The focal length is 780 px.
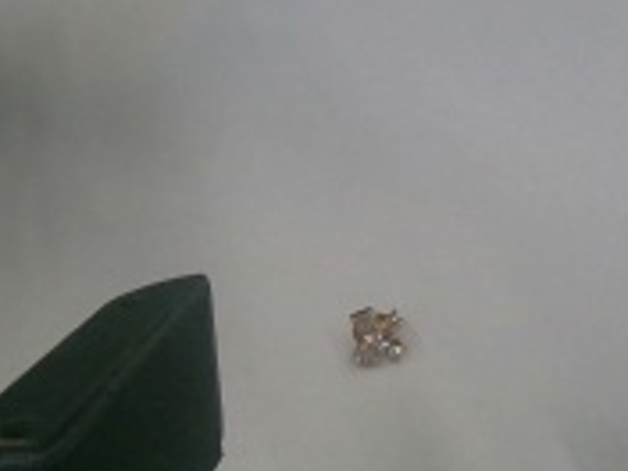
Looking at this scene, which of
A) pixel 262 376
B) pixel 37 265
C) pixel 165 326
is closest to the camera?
pixel 165 326

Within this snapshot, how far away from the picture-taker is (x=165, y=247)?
0.252 metres

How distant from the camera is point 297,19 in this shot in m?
0.332

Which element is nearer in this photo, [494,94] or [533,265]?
[533,265]

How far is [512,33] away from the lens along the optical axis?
0.993 ft

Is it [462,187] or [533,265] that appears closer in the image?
[533,265]

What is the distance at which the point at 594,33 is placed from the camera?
295 mm

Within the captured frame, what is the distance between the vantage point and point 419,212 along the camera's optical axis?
24.5 cm

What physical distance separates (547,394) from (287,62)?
175mm

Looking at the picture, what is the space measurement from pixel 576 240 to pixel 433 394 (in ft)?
0.222

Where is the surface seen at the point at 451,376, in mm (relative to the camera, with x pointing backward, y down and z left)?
(-202, 37, -37)

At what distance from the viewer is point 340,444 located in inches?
7.66

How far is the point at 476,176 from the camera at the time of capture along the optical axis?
252 mm

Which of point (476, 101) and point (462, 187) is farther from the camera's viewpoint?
point (476, 101)

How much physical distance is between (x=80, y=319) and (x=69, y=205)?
5.1 centimetres

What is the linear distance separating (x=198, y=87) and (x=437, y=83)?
92 mm

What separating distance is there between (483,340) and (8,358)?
13.4cm

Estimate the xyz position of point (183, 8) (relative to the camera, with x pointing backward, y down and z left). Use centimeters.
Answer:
(-35.0, -9.7, 5.4)

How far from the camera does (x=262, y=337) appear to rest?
0.222 m

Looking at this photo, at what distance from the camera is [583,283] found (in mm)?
215

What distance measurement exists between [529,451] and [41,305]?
5.88 inches

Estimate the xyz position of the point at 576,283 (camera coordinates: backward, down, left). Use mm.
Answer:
(-215, 14, -76)

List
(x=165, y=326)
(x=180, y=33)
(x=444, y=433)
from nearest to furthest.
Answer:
1. (x=165, y=326)
2. (x=444, y=433)
3. (x=180, y=33)
